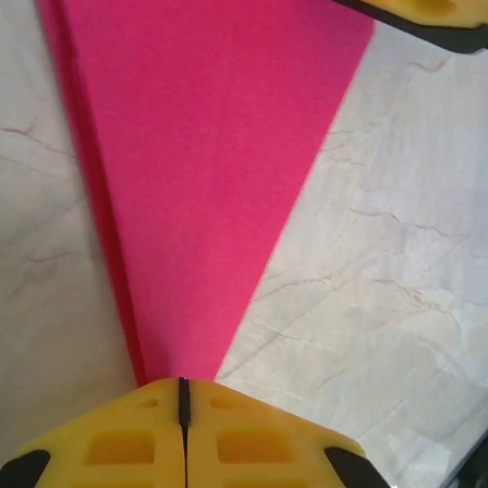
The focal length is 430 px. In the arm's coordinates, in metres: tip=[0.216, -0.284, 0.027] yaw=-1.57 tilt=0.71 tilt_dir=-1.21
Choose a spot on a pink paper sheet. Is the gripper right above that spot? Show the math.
Pink paper sheet: pixel (203, 87)
Where the gripper would land: (156, 384)
Offset right in the image ≈ 0.012 m
Offset up in the image ≈ 0.067 m
Image right, in the arm's axes = (cos(yaw), sin(yaw)) = (cos(-1.57), sin(-1.57)) = (0.001, -1.000)
Image up, in the arm's axes = (-sin(yaw), cos(yaw)) = (1.000, 0.001)
Move = offset right × image right + offset up × image up = 0.012 × (0.001, -1.000) + 0.067 × (1.000, 0.001) = (0.067, -0.012) m
New position = tip + move = (0.216, -0.284) + (0.067, -0.012) = (0.283, -0.296) m
Distance to move = √(0.067² + (-0.012)²) = 0.068 m
Lined up (within 0.02 m)? 0.068 ≥ 0.02, so no
